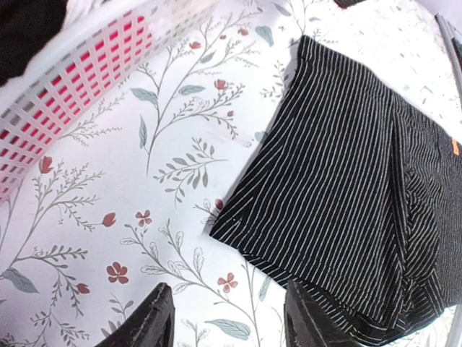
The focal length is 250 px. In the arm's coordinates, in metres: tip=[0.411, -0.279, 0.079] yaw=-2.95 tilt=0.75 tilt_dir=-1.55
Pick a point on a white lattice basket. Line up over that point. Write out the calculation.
White lattice basket: pixel (94, 54)
Going straight down, the gripper lands at: (214, 273)
Error right in the picture: about -0.078 m
Error up in the picture: about 0.121 m
Picture right, in the arm's axes = (cos(yaw), sin(yaw)) = (cos(-2.95), sin(-2.95)) = (-0.982, -0.190)
Picture up, in the arm's axes = (-sin(yaw), cos(yaw)) = (0.190, -0.982)
Move = error right * picture right + error up * picture up = -0.078 * (-0.982, -0.190) + 0.121 * (0.190, -0.982) = (0.100, -0.104) m
New position = tip + move = (0.411, -0.279) + (0.100, -0.104) = (0.511, -0.383) m
Distance to move = sqrt(0.100^2 + (-0.104)^2) = 0.144 m
Lined up before moving (within 0.02 m)? 0.144 >= 0.02, so no
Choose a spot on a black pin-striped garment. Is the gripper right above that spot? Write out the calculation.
Black pin-striped garment: pixel (343, 207)
Going straight down, the gripper lands at: (214, 273)
Error right in the picture: about 0.108 m
Error up in the picture: about 0.047 m
Picture right, in the arm's axes = (cos(yaw), sin(yaw)) = (cos(-2.95), sin(-2.95)) = (-0.982, -0.190)
Picture up, in the arm's axes = (-sin(yaw), cos(yaw)) = (0.190, -0.982)
Move = error right * picture right + error up * picture up = 0.108 * (-0.982, -0.190) + 0.047 * (0.190, -0.982) = (-0.097, -0.067) m
New position = tip + move = (0.411, -0.279) + (-0.097, -0.067) = (0.314, -0.346) m
Distance to move = sqrt((-0.097)^2 + (-0.067)^2) = 0.118 m
Lined up (within 0.02 m)? 0.118 >= 0.02, so no
